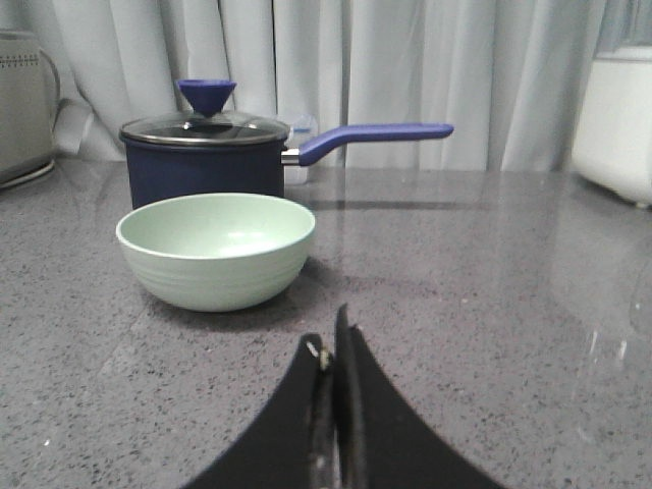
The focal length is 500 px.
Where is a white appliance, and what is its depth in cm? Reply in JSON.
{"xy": [25, 111], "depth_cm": 61.9}
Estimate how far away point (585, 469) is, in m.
0.22
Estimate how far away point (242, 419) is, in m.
0.24
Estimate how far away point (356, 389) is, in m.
0.09
